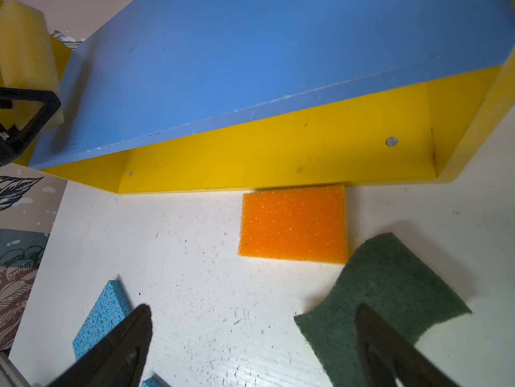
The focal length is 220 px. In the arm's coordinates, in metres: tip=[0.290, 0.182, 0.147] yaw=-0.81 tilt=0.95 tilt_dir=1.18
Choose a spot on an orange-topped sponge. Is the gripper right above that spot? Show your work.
Orange-topped sponge: pixel (293, 224)
Spot straight below the gripper: (319, 300)
Offset right in the image ~ -0.020 m
Offset up in the image ~ 0.065 m
Image right, in the arm's axes = (cos(yaw), sin(yaw)) = (cos(-0.81), sin(-0.81)) = (0.689, -0.724)
Image up, in the arm's axes = (-sin(yaw), cos(yaw)) = (0.724, 0.689)
Move = offset right * image right + offset up * image up = -0.020 * (0.689, -0.724) + 0.065 * (0.724, 0.689) = (0.033, 0.059) m
Goal = tip + move = (0.290, 0.182) + (0.033, 0.059) = (0.323, 0.241) m
Distance to move = sqrt(0.033**2 + 0.059**2) = 0.068 m
Lined up (within 0.02 m)? 0.068 >= 0.02, so no
